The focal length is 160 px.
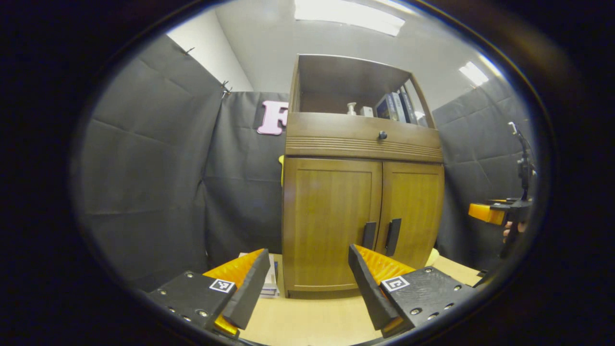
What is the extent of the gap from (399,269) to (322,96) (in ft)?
3.27

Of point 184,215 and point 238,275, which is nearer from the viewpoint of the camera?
point 238,275

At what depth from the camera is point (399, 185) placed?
0.43 metres

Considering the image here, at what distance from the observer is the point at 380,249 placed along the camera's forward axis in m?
0.42

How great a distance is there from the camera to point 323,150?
445 mm

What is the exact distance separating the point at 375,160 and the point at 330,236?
0.989 feet

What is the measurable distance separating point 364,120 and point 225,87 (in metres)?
1.26

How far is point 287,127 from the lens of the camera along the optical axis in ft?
1.49

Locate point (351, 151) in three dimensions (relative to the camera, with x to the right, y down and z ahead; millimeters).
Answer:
(134, -82, 443)

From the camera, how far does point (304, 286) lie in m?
0.43

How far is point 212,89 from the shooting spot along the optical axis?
2.773 feet

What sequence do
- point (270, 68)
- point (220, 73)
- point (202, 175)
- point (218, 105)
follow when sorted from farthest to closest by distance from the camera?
1. point (270, 68)
2. point (220, 73)
3. point (218, 105)
4. point (202, 175)

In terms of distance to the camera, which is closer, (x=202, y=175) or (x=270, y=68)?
(x=202, y=175)

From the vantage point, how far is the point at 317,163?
1.455 ft

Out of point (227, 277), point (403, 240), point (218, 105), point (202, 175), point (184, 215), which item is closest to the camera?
point (227, 277)

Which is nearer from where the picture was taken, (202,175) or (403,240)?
(403,240)

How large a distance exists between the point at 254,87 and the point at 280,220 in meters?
2.53

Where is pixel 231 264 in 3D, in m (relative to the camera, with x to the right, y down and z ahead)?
(-0.065, 0.087, 0.099)

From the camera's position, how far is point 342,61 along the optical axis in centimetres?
54.9

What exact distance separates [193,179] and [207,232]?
0.41 metres

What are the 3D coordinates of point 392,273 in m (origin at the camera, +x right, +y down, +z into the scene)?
(0.064, 0.083, 0.079)

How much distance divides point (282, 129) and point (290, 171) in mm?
732

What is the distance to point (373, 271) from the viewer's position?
8.8 centimetres
